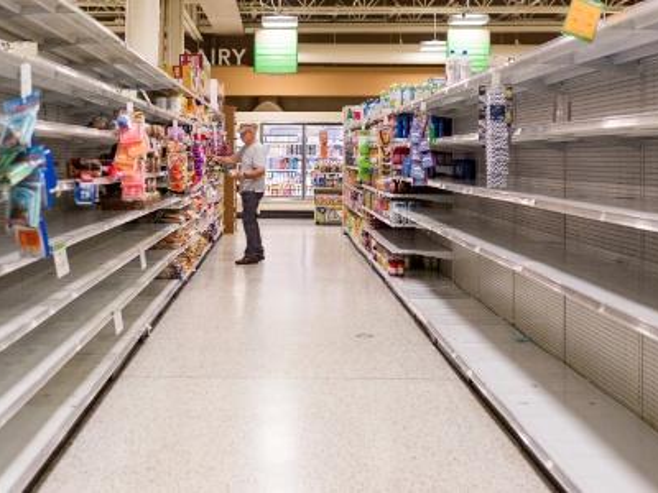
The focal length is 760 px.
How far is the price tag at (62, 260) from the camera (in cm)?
311.4
